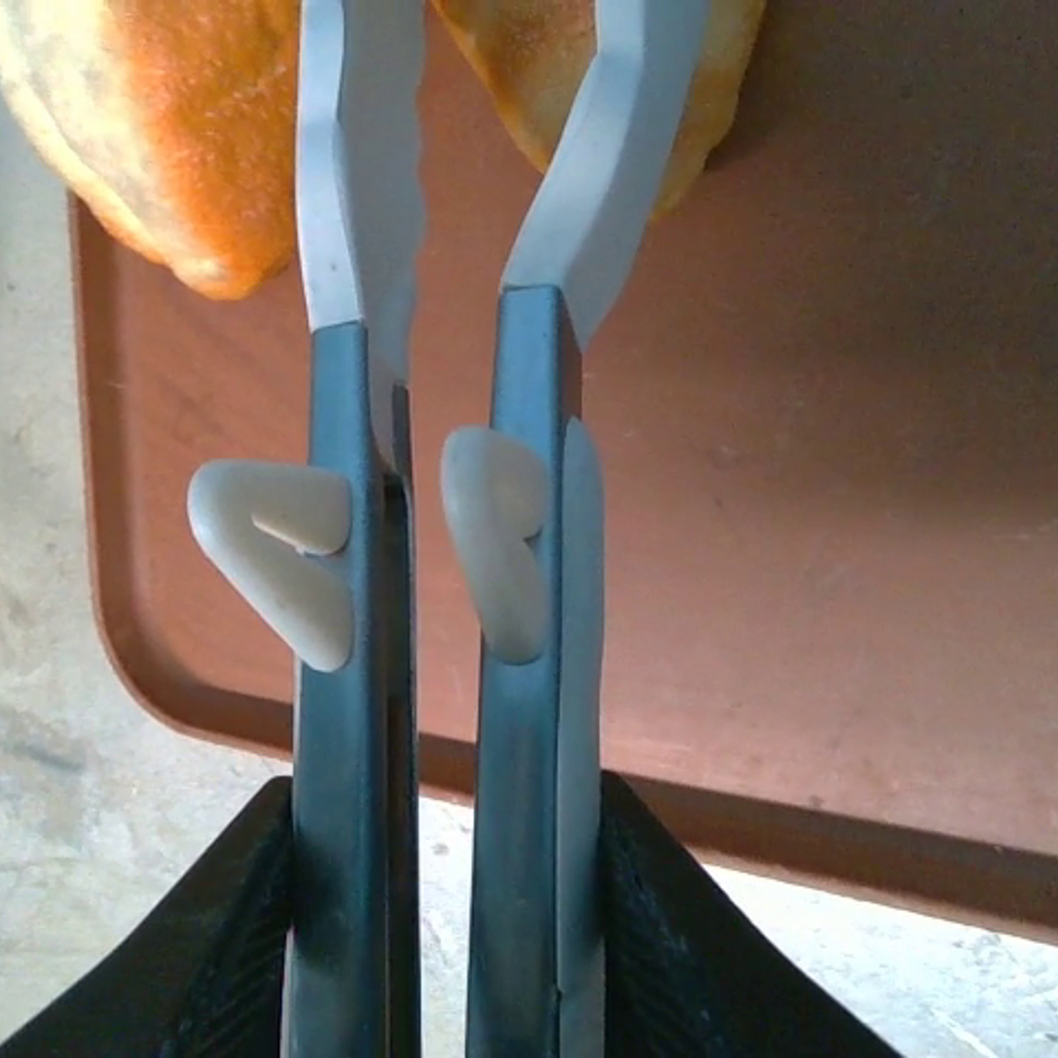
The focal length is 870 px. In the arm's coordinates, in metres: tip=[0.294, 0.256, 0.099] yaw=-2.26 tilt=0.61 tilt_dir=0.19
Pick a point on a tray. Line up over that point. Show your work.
Tray: at (862, 358)
Going straight down, the gripper lands at: (443, 818)
Error right in the picture: about 0.036 m
Error up in the picture: about 0.054 m
Picture right, in the arm's axes = (cos(yaw), sin(yaw)) = (cos(-2.26), sin(-2.26)) = (-0.636, -0.772)
Picture up, in the arm's axes = (-sin(yaw), cos(yaw)) = (0.772, -0.636)
Move = error right * picture right + error up * picture up = 0.036 * (-0.636, -0.772) + 0.054 * (0.772, -0.636) = (0.019, -0.062) m
Goal = tip + move = (0.294, 0.256) + (0.019, -0.062) = (0.313, 0.194) m
Length of the move = sqrt(0.019^2 + (-0.062)^2) = 0.065 m
Already lined up (within 0.02 m)? 0.065 >= 0.02, so no
